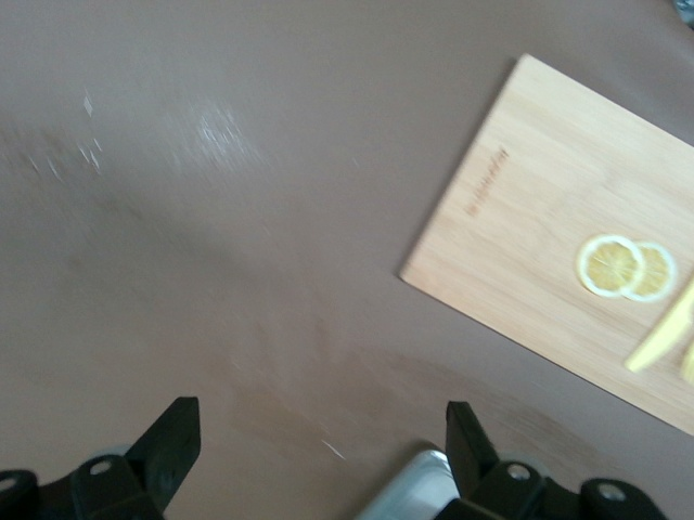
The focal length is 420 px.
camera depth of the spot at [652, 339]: 406 mm.
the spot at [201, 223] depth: 416 mm.
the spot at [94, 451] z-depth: 431 mm.
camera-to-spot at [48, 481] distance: 433 mm.
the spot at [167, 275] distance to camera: 420 mm.
